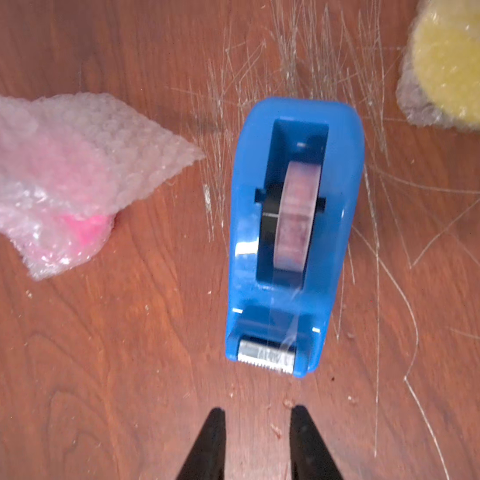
up/down in my cam frame to face the tape dispenser at (296, 227)
up

Determine the left-right offset of the tape dispenser at (296, 227) from the fingertips. (in mm)
13 millimeters to the right

Moving forward 80 millimeters along where it's aimed, does the hand stay short of the tape dispenser at (296, 227)? Answer yes or no.
no

